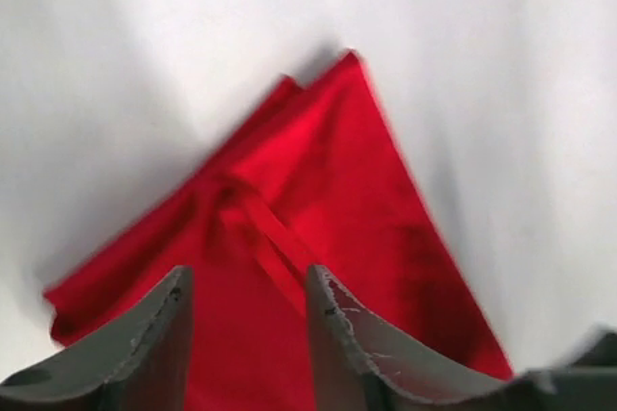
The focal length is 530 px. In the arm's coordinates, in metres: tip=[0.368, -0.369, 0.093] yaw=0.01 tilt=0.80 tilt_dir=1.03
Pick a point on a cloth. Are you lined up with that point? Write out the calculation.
Cloth: pixel (307, 187)
Where the gripper would land if lowered straight down: (164, 225)
Error right in the image ≈ 0.069 m
Error up in the image ≈ 0.009 m
Image right, in the arm's axes = (cos(yaw), sin(yaw)) = (cos(0.01), sin(0.01)) = (1.000, 0.010)
Image up, in the arm's axes = (-sin(yaw), cos(yaw)) = (-0.010, 1.000)
Move = error right × image right + error up × image up = 0.069 × (1.000, 0.010) + 0.009 × (-0.010, 1.000) = (0.069, 0.010) m
Target = tip + move = (0.368, -0.369) + (0.069, 0.010) = (0.437, -0.359) m
Distance to move = √(0.069² + 0.010²) = 0.070 m
Lined up (within 0.02 m)? 0.070 ≥ 0.02, so no
